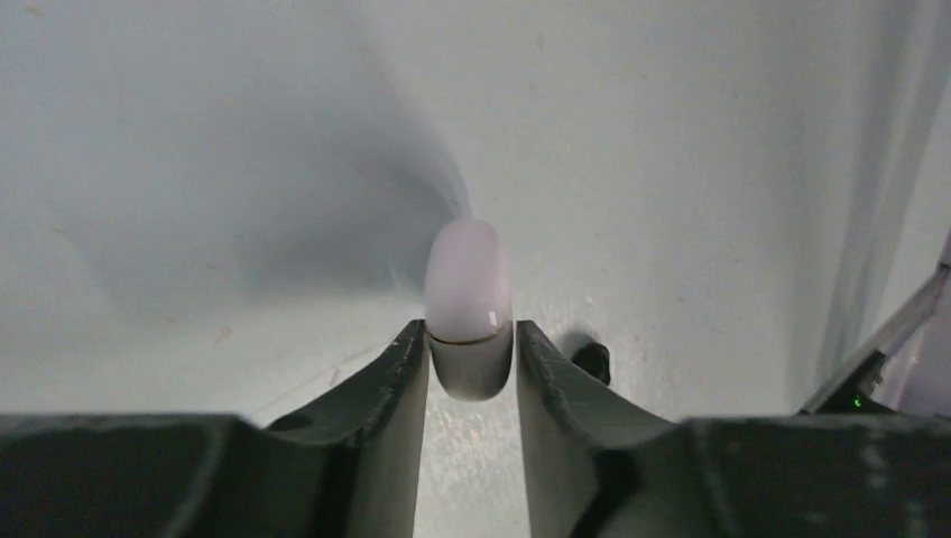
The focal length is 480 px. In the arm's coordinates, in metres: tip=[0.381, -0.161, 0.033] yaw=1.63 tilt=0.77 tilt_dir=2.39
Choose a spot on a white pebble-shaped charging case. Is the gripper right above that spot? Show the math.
White pebble-shaped charging case: pixel (468, 294)
Spot straight below the gripper: (473, 331)
Error right in the image ≈ -0.011 m
Error up in the image ≈ 0.020 m
Image right, in the arm's axes = (cos(yaw), sin(yaw)) = (cos(1.63), sin(1.63)) = (-0.059, 0.998)
Image up, in the arm's axes = (-sin(yaw), cos(yaw)) = (-0.998, -0.059)
Move = error right * image right + error up * image up = -0.011 * (-0.059, 0.998) + 0.020 * (-0.998, -0.059) = (-0.019, -0.012) m
New position = tip + move = (0.381, -0.161) + (-0.019, -0.012) = (0.362, -0.173) m
Length of the move = sqrt((-0.019)^2 + (-0.012)^2) = 0.022 m
Lined up (within 0.02 m)? 0.022 >= 0.02, so no
